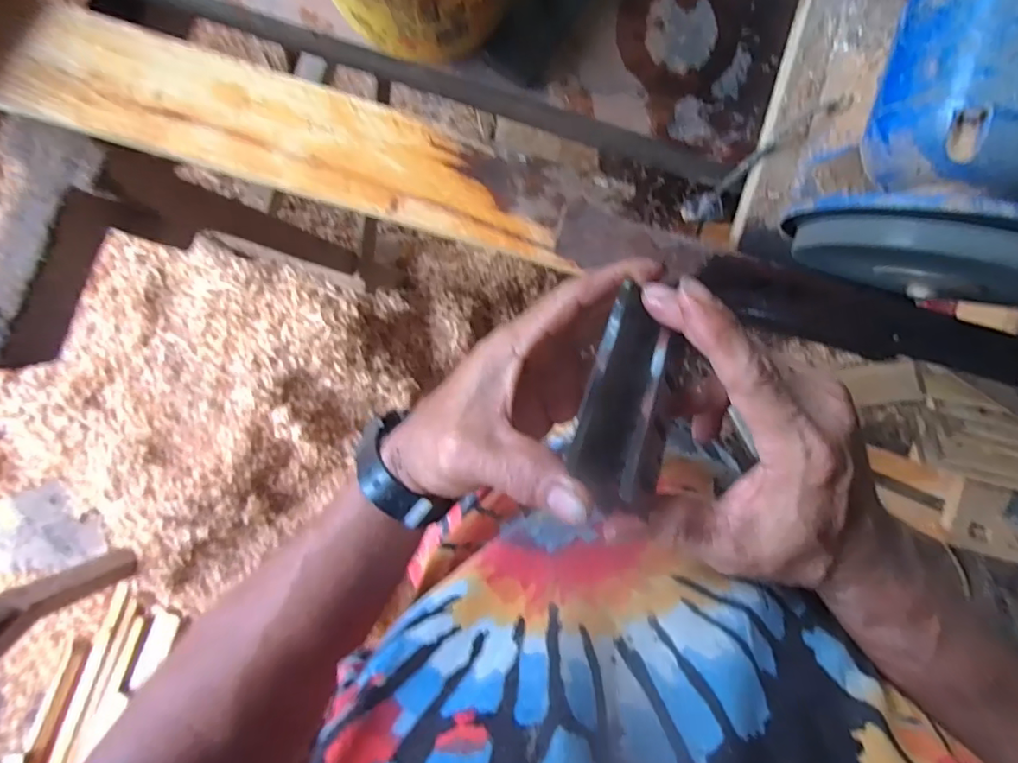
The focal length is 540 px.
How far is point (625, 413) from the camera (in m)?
0.243
